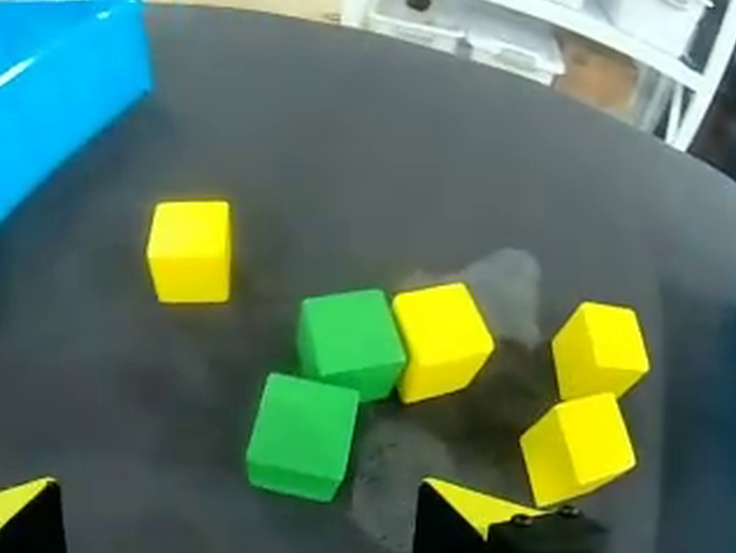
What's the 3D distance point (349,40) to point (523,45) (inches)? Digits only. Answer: 45.4
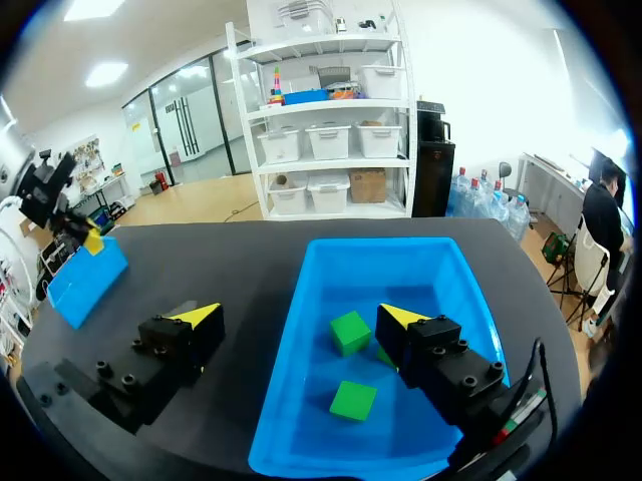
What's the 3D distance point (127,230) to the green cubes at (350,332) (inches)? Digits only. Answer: 28.4
